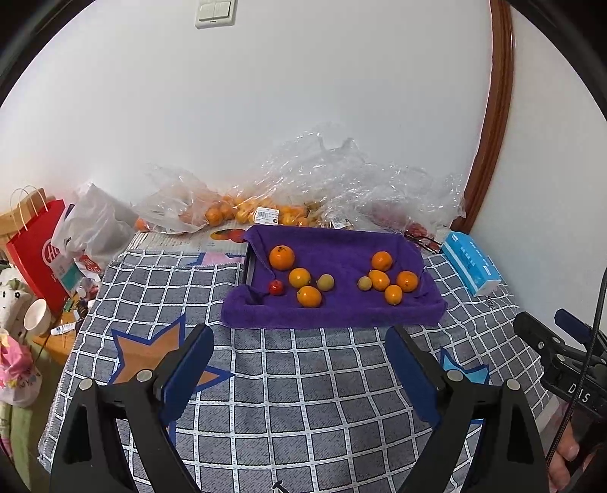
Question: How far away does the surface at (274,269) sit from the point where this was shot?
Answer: Estimated at 0.40m.

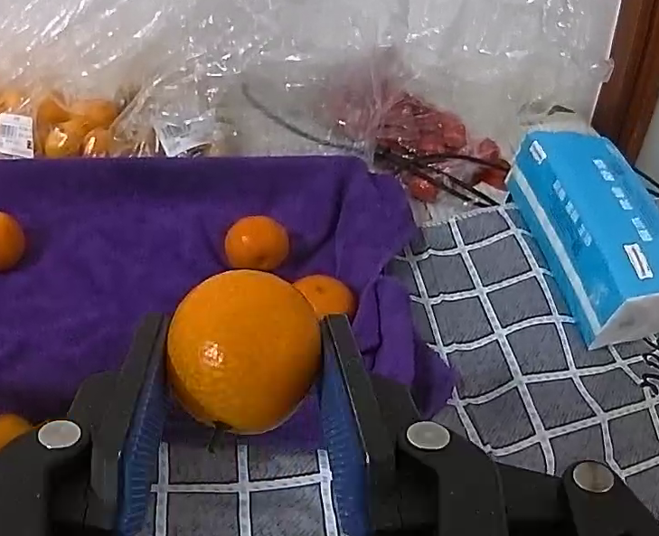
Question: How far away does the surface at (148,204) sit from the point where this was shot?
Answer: Estimated at 0.40m.

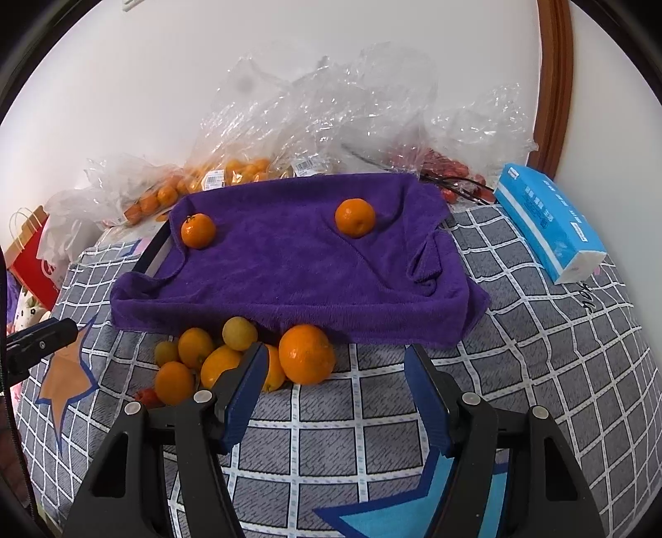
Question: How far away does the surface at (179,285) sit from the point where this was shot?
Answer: Estimated at 0.24m.

